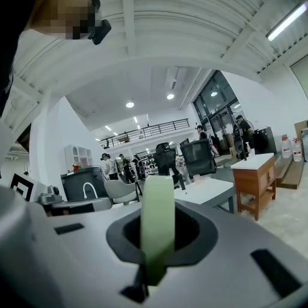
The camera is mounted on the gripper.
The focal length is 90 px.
- depth at point (133,107): 6.39m.
- farther from lens, point (98,168) or the white sink at (208,189): Point (98,168).
- depth to point (235,174): 0.96m.
- point (227,101) z-depth: 3.18m.
- direct distance the white sink at (208,189)–point (235,174): 0.67m.
- camera range to point (143,133): 6.86m.
- point (152,119) depth (from camera): 6.95m.
